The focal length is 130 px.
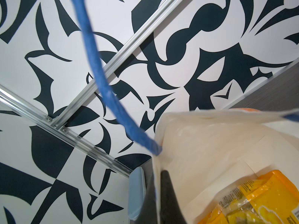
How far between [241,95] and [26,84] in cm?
76.5

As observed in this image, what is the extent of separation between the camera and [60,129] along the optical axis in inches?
19.43

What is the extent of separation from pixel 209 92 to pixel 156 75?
0.22 meters

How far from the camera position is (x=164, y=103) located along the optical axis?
0.49 meters

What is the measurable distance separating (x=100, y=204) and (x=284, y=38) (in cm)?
86.0

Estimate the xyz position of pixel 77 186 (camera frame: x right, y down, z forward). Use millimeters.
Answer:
(-249, 245, 466)

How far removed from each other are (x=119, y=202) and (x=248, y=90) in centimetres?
68.7

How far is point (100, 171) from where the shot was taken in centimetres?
55.2

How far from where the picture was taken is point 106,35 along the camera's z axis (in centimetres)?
36.9

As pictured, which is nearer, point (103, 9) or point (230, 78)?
point (103, 9)

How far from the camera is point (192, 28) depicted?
370mm

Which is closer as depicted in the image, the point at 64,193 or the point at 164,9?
the point at 164,9

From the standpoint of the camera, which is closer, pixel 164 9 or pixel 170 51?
pixel 164 9

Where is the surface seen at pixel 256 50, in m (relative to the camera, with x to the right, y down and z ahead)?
(0.374, -0.200, 0.404)

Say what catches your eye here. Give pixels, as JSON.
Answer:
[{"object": "blue cord handle", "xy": [99, 77]}]

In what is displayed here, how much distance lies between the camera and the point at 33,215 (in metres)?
0.36

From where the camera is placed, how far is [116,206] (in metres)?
0.54

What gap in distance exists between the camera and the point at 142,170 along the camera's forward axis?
0.57m
